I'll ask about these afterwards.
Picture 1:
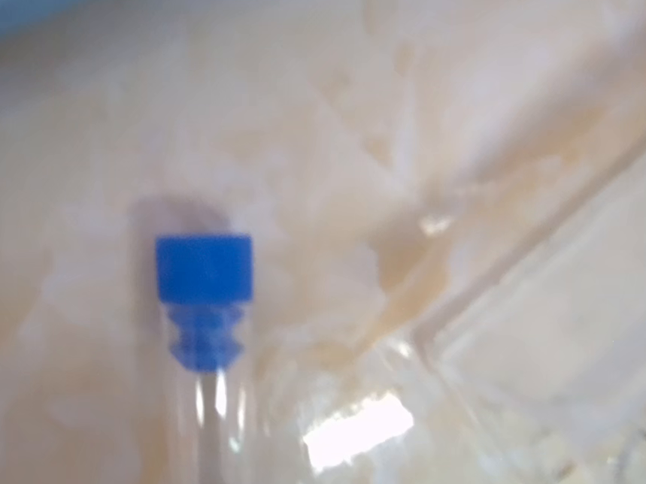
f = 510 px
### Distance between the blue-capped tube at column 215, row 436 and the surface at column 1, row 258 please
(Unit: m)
0.048

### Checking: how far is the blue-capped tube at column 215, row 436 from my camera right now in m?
0.087

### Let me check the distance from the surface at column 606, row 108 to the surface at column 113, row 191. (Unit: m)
0.089

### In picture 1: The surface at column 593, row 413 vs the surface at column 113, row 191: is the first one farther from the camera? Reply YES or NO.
YES

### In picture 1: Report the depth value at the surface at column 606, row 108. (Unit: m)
0.107

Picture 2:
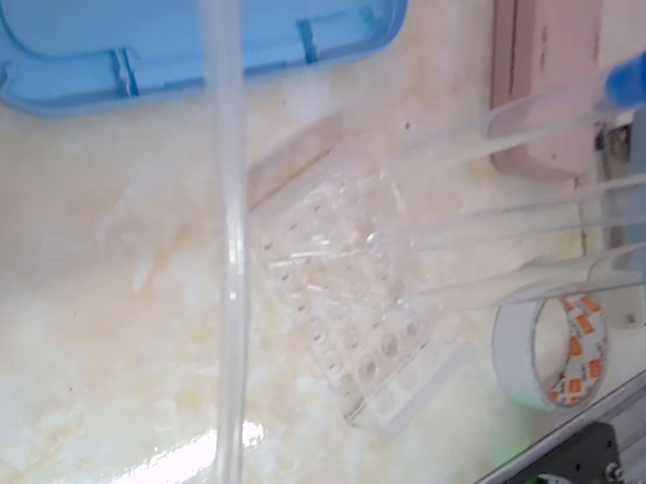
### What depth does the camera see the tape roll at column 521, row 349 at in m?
0.356

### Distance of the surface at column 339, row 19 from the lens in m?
0.312

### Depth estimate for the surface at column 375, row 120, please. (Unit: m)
0.327

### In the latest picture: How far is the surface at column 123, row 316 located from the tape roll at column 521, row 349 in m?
0.258

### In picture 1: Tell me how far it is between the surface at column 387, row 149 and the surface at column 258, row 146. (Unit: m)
0.023

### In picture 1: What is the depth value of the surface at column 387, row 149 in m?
0.096

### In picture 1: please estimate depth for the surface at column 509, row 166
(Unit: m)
0.102

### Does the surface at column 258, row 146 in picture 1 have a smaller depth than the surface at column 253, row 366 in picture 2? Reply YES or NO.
YES

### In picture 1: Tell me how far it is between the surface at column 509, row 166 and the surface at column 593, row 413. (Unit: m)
0.049

